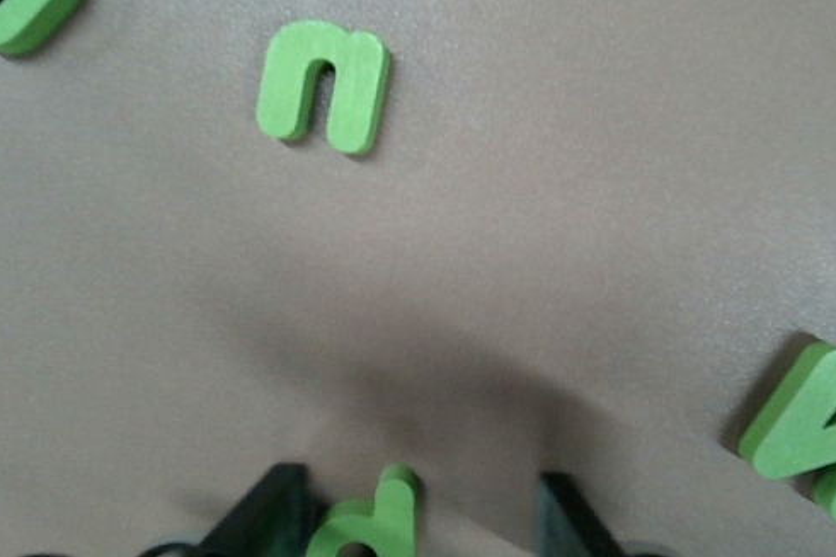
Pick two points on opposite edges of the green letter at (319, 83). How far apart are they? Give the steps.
Real size ≈ 2.4 cm
Edge pixels: (264, 71), (382, 98)
Size in pixels = √((382 - 264)² + (98 - 71)²) = 121 px
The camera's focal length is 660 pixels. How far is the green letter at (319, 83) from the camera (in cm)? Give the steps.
Depth = focal length × real size / size in pixels = 660 × 2.4 / 121 = 13.1 cm
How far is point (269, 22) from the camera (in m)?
0.138
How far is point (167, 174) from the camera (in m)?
0.142
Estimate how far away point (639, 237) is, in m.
0.142
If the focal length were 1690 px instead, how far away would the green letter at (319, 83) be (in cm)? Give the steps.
Depth = focal length × real size / size in pixels = 1690 × 2.4 / 121 = 33.5 cm
